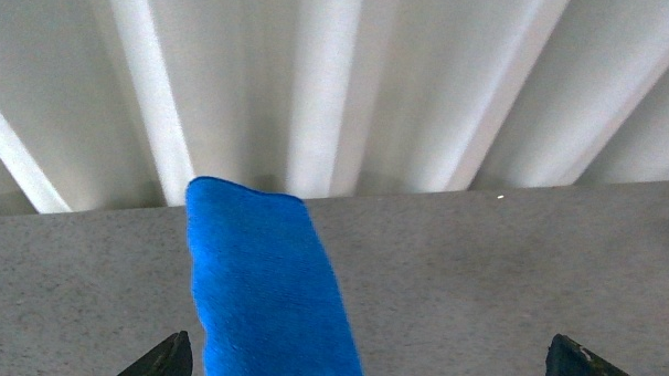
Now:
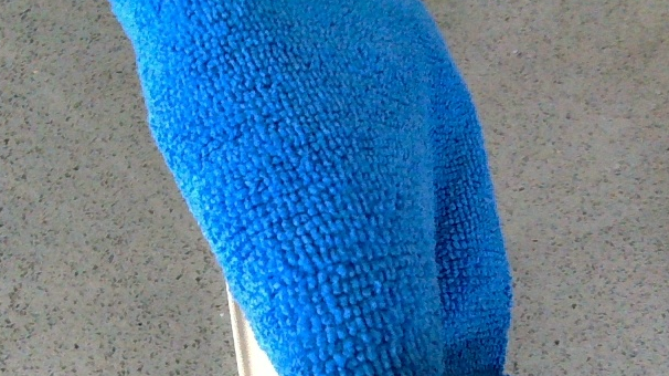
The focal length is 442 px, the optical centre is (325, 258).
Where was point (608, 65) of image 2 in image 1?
[463, 267]
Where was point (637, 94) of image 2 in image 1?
[482, 284]
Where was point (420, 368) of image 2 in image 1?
on the gripper
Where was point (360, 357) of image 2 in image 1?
moved
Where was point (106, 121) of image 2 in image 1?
[144, 299]
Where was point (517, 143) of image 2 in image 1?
[405, 313]
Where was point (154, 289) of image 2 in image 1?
out of view
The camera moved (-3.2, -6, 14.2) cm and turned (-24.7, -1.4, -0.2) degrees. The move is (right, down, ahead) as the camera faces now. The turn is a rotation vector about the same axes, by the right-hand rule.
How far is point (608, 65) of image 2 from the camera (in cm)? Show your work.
In image 1: (463, 267)
Lens distortion: small
Without the rotation = (463, 267) rotated by (24.7, 1.4, 0.2) degrees = (489, 65)
Shift in x = 489 - 608 = -119 px
Pixels from centre = 489 - 325 = 164 px
Depth = (focal length * move right - pixels from centre * move ahead) / shift = (442 * (-3.2) - 164 * 14.2) / (-119) = (-1414.4 - 2328.8) / (-119) = -3743.2 / (-119) = 31.5 cm
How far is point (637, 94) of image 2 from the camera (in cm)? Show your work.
In image 1: (482, 284)
Lens distortion: small
Without the rotation = (482, 284) rotated by (24.7, 1.4, 0.2) degrees = (506, 85)
Shift in x = 506 - 637 = -131 px
Pixels from centre = 506 - 325 = 181 px
Depth = (focal length * move right - pixels from centre * move ahead) / shift = (442 * (-3.2) - 181 * 14.2) / (-131) = (-1414.4 - 2570.2) / (-131) = -3984.6 / (-131) = 30.4 cm
